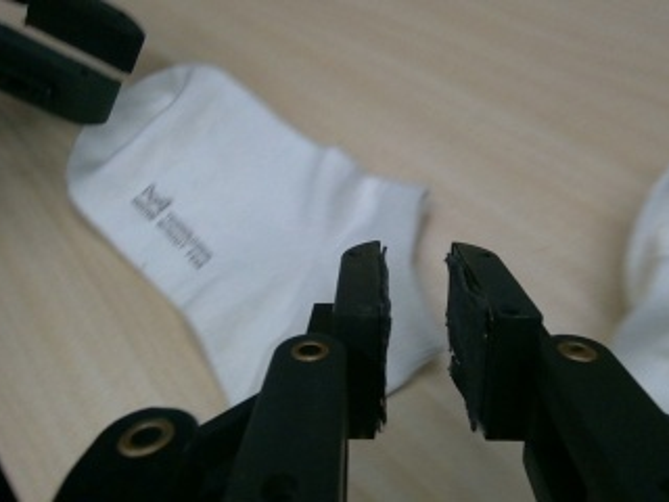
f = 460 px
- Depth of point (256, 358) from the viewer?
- Its depth is about 13.2 centimetres.
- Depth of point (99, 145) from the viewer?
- Its depth is about 20.1 centimetres.
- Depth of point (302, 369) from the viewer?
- Its depth is about 6.8 centimetres.
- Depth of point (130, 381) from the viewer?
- Its depth is about 14.5 centimetres.
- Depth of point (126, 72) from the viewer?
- Its depth is about 22.4 centimetres.
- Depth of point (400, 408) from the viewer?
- Its depth is about 12.7 centimetres.
